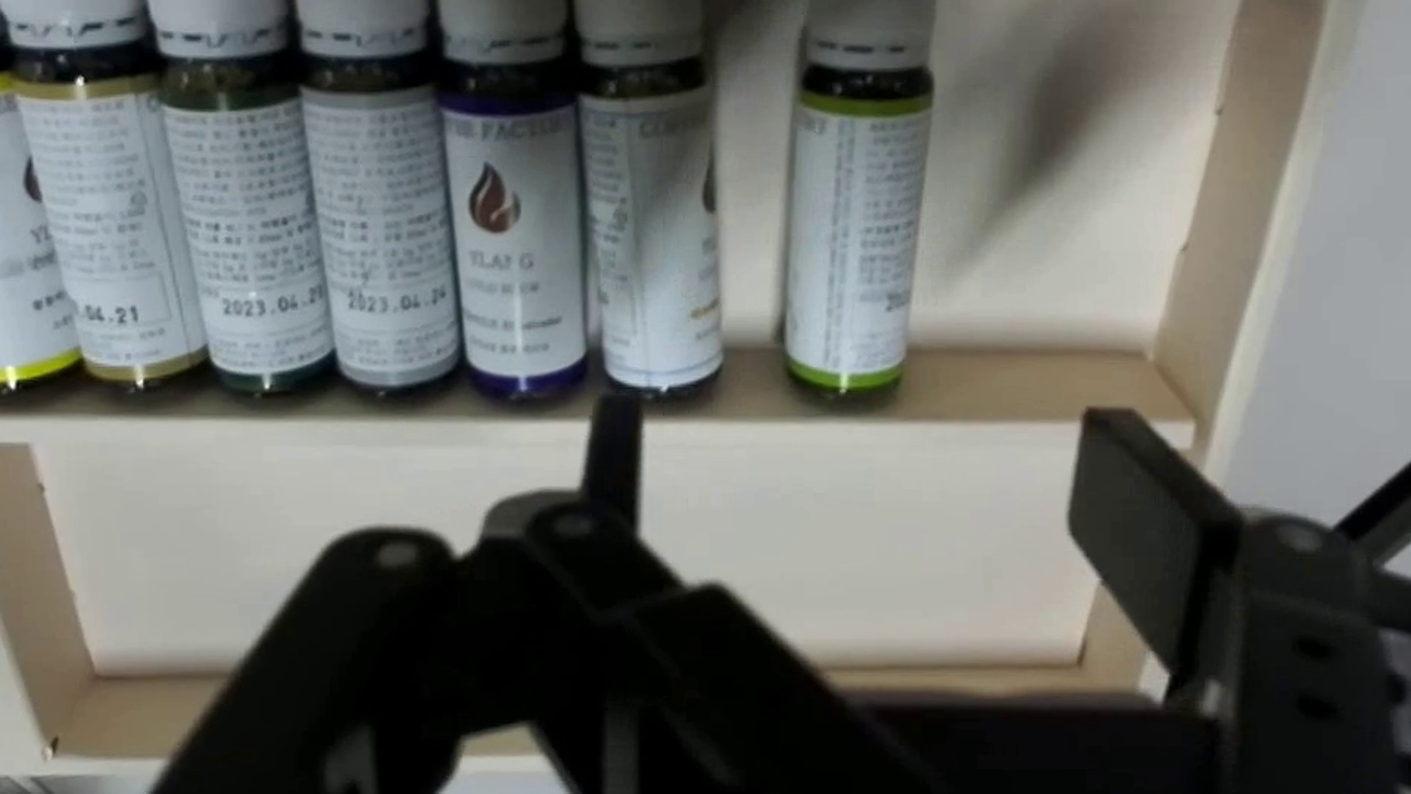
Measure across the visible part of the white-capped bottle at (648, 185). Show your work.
Real span ≈ 2.2 cm
Endpoints: (586, 189), (713, 181)
Span in pixels = √((713 − 586)² + (189 − 181)²) = 127 px
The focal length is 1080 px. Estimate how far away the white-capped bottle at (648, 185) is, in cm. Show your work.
Distance = focal length × real span ÷ span in pixels = 1080 × 2.2 ÷ 127 = 18.7 cm
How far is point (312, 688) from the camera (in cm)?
9.4
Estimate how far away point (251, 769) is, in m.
0.085
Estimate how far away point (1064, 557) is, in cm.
25.6
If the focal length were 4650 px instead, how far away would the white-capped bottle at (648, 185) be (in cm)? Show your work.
Distance = focal length × real span ÷ span in pixels = 4650 × 2.2 ÷ 127 = 80.6 cm
